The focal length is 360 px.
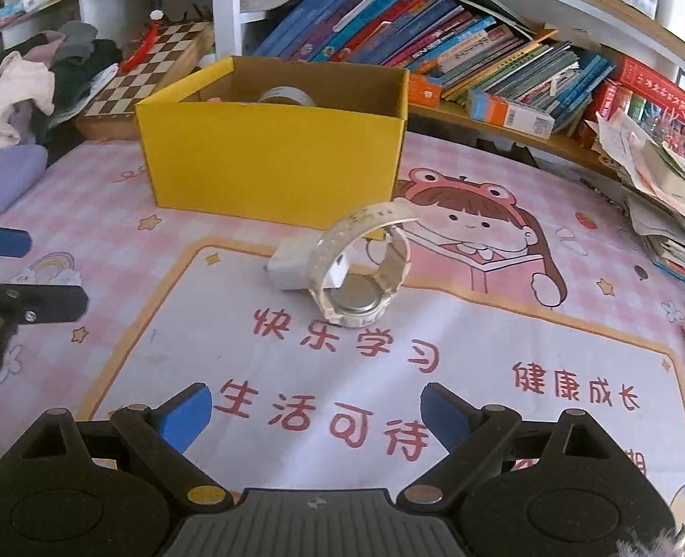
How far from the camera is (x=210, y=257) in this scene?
301mm

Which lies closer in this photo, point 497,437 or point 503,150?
point 497,437

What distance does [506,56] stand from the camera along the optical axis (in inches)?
18.63

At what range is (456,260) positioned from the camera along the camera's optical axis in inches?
12.74

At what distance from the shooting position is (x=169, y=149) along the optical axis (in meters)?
0.296

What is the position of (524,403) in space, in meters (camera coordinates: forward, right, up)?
(0.227, 0.130, -0.085)

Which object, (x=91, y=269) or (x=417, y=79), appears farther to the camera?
(x=417, y=79)

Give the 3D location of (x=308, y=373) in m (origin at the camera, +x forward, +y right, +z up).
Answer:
(0.232, -0.021, -0.061)

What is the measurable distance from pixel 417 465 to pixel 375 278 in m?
0.138

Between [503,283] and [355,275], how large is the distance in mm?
140

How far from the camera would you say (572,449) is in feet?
0.227

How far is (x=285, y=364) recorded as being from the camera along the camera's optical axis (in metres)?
0.235

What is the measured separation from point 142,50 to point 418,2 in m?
0.479

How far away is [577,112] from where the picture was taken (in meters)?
0.508

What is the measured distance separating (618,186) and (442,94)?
0.354 meters

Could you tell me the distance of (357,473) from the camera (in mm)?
187

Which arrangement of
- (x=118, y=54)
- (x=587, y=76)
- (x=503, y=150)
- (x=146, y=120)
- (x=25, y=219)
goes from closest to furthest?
(x=146, y=120) < (x=25, y=219) < (x=587, y=76) < (x=118, y=54) < (x=503, y=150)

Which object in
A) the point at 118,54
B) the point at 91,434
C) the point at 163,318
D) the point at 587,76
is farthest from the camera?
the point at 118,54

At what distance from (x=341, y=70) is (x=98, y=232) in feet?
1.118

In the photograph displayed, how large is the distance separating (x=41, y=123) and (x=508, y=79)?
30.16 inches

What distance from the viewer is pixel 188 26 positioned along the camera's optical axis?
1.712ft

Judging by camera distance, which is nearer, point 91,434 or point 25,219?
point 91,434

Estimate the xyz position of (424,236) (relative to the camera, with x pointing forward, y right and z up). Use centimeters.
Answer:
(34.7, 7.9, 4.0)
